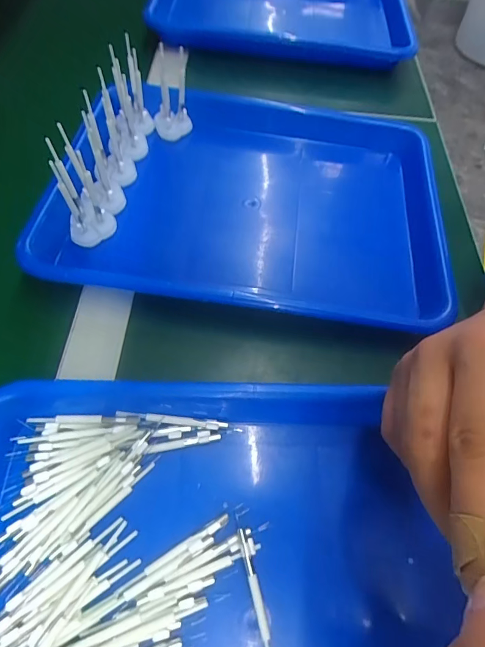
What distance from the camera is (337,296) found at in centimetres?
30.3

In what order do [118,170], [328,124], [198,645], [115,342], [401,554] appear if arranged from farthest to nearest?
1. [328,124]
2. [118,170]
3. [115,342]
4. [401,554]
5. [198,645]

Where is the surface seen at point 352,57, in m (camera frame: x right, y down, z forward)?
(0.131, -0.317, 0.473)

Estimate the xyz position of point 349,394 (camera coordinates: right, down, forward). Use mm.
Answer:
(69, 46, 255)

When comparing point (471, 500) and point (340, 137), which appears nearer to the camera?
point (471, 500)

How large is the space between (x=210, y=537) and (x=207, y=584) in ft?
0.075

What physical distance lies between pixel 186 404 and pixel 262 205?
7.93 inches

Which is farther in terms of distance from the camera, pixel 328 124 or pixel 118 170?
pixel 328 124

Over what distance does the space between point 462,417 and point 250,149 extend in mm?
350

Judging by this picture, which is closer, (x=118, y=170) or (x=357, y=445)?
(x=357, y=445)

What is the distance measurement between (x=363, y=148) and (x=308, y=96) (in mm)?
120

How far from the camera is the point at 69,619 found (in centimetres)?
19.9

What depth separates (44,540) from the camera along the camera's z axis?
0.709 ft

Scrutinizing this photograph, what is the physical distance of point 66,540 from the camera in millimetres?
219

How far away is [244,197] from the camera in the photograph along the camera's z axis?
367 millimetres

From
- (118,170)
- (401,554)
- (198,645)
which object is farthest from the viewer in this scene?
(118,170)

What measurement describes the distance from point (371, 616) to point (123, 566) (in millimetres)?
141

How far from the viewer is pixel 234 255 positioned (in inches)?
13.06

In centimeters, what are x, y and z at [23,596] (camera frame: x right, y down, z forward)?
(-11.2, 14.0, 20.3)

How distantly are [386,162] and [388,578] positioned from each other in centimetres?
37.2

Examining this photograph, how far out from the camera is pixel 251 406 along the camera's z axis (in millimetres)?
257

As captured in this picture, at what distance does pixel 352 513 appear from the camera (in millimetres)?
249

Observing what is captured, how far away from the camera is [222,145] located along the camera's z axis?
0.408 m
